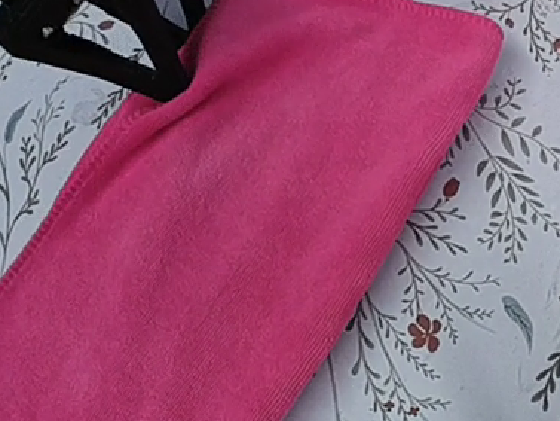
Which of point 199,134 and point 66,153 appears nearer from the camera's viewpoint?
point 199,134

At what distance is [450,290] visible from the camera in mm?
193

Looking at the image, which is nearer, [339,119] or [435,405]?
[435,405]

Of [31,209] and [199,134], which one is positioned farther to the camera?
[31,209]

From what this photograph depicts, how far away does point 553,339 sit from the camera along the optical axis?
0.177 metres

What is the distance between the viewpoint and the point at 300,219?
20.5 centimetres

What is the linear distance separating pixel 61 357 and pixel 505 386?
19.0 cm

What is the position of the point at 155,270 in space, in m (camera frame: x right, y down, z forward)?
(-0.053, 0.025, 0.209)

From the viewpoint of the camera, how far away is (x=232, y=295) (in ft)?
0.659

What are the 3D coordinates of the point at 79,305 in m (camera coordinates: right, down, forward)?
(-0.091, 0.041, 0.214)

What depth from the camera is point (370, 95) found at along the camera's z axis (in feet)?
0.715

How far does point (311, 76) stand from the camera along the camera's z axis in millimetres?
227

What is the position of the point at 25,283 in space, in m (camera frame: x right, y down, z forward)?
(-0.124, 0.033, 0.224)

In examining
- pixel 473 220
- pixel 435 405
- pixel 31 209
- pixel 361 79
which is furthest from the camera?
pixel 31 209

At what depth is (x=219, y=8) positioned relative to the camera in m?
0.245

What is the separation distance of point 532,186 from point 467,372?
3.33 inches

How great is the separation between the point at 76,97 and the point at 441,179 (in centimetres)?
19.9

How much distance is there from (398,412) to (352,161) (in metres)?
0.103

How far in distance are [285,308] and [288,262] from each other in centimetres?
1.8

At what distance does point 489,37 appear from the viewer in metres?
0.213

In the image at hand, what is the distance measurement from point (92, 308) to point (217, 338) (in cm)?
6.1

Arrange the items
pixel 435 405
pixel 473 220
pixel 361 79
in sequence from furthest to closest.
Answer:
1. pixel 361 79
2. pixel 473 220
3. pixel 435 405

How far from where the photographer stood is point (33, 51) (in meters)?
0.181
